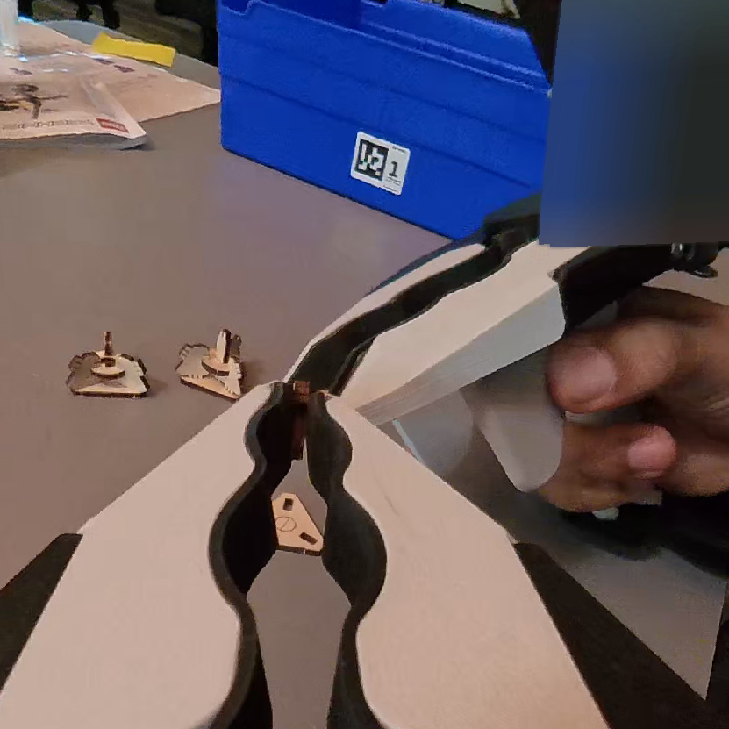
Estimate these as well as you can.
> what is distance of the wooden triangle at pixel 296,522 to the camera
244 millimetres
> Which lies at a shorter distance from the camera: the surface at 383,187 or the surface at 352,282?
the surface at 352,282
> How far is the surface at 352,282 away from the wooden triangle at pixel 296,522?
206 millimetres
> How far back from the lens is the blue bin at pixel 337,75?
492 millimetres
